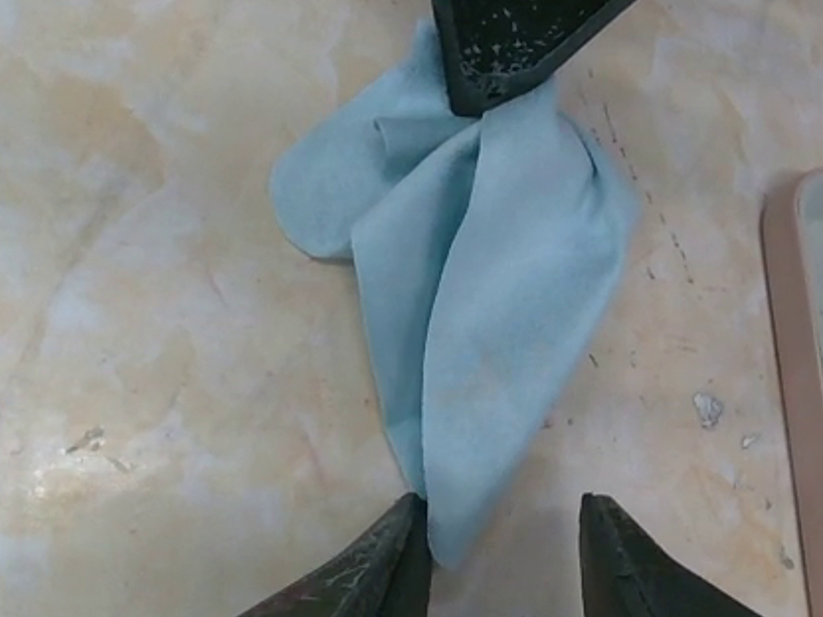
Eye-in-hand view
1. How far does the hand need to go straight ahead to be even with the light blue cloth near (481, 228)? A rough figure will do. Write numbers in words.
forty-three millimetres
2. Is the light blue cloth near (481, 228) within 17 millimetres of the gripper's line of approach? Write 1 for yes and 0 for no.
0
